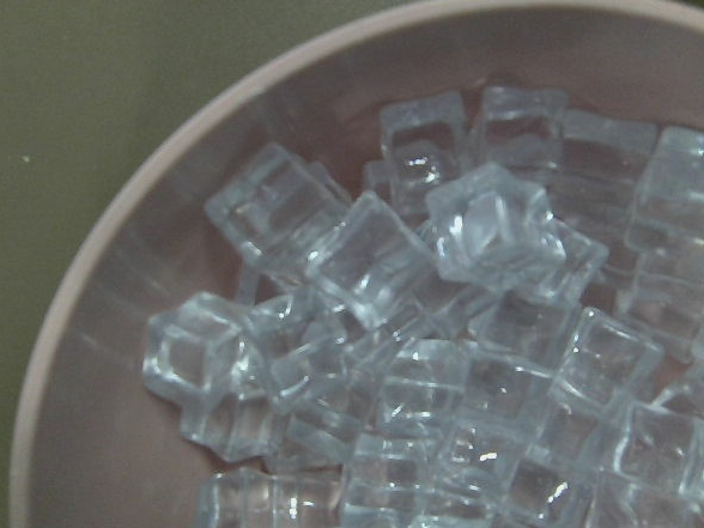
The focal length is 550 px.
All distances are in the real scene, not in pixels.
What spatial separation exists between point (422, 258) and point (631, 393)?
0.244 ft

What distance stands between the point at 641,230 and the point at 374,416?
0.283 feet

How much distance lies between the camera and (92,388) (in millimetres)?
123

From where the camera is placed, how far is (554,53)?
0.112 m

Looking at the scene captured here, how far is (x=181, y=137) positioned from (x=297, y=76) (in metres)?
0.023

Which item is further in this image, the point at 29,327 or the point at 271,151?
the point at 29,327

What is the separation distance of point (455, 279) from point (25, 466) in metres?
0.102

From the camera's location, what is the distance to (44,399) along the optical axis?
108 mm

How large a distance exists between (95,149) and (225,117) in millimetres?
116

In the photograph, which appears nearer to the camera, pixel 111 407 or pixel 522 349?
pixel 111 407

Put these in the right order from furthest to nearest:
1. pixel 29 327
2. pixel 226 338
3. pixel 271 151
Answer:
1. pixel 29 327
2. pixel 226 338
3. pixel 271 151

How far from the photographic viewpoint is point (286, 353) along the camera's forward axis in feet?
0.482

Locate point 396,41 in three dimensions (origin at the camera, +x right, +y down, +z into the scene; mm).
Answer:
(8, -40, 100)

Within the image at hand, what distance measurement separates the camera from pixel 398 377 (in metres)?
0.152

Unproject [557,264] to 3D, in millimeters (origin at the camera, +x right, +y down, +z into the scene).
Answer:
(51, 0, 138)

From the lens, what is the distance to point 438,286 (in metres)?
0.144

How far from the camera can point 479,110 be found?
13.2 centimetres

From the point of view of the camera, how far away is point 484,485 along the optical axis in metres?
0.158

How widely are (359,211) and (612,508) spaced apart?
11.0cm

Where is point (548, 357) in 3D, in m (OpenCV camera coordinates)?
(0.055, 0.026, 0.155)

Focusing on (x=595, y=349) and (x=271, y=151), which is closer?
(x=271, y=151)

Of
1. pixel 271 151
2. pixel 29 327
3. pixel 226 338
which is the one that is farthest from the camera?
pixel 29 327

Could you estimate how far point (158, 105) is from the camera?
18.9cm
